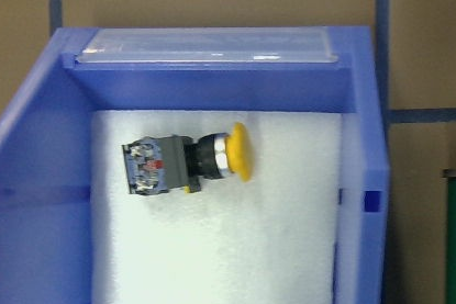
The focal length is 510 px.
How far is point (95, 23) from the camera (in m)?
0.376
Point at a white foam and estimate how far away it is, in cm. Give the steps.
Location: (212, 277)
Opposite edges: (93, 279), (331, 279)
Apparent size = 331 − 93 = 238 px
Actual size ≈ 16.5 cm
Distance from the camera = focal length × actual size ÷ apparent size = 510 × 16.5 ÷ 238 = 35.4 cm
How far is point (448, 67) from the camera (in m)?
0.367
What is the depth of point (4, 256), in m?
0.264
